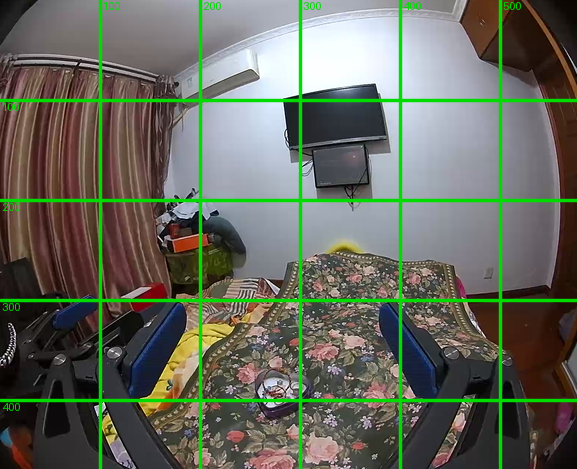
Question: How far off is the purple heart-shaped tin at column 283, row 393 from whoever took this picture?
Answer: I'd estimate 0.3 metres.

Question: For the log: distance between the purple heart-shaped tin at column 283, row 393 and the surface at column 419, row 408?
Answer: The distance is about 0.2 metres.

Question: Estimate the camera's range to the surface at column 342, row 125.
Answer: About 1.5 metres.

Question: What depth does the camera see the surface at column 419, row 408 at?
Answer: 0.2 metres.

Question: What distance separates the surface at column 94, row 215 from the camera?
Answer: Maybe 1.3 metres.

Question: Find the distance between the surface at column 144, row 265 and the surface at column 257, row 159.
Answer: Straight line: 1.3 metres.

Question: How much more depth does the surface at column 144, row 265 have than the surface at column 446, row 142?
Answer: That's about 0.4 metres.

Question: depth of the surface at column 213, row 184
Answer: Around 2.0 metres.

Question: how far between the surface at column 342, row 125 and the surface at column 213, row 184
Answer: My estimate is 1.3 metres.

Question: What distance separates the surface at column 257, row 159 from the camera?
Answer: About 1.8 metres from the camera.

